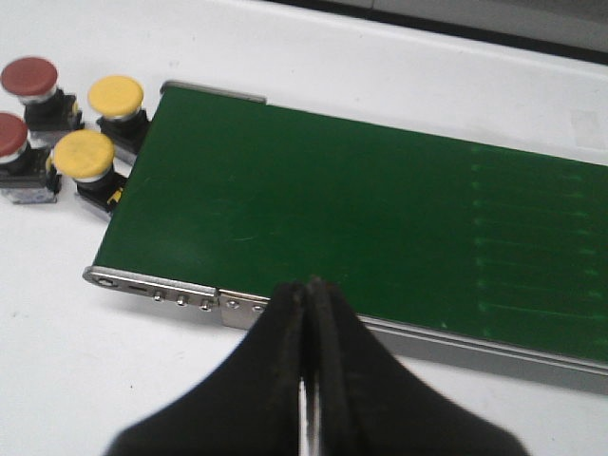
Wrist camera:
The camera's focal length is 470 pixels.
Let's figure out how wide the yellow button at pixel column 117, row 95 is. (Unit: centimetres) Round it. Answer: Just about 4 cm.
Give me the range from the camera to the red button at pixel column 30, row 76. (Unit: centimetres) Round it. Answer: Estimated at 34 cm.
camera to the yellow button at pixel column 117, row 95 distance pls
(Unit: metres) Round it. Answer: It's 0.34 m away.
